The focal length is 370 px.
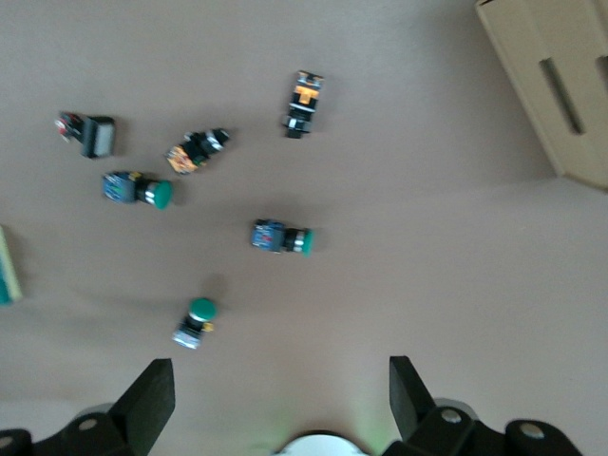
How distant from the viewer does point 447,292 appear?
54.0cm

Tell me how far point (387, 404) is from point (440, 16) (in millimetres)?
581

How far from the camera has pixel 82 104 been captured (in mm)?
451

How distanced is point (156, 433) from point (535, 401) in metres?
0.692

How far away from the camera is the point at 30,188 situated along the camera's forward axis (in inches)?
19.47

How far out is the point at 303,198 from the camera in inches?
19.32

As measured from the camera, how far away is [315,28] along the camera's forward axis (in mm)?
414

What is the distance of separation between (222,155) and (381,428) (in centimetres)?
54.1

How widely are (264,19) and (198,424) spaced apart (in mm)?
654

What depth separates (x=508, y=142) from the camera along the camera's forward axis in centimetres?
45.6

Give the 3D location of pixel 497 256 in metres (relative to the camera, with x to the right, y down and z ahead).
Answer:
(0.270, 0.037, 0.517)

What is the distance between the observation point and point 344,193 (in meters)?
0.487

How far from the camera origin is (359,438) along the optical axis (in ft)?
2.163

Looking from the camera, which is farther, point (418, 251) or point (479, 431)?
point (418, 251)

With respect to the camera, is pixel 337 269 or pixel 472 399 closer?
pixel 337 269

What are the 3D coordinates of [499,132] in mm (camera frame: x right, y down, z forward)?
(239, -120, 452)

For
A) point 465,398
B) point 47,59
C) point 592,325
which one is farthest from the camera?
point 465,398

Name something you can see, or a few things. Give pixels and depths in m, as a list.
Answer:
- switch (7,268): 0.530 m
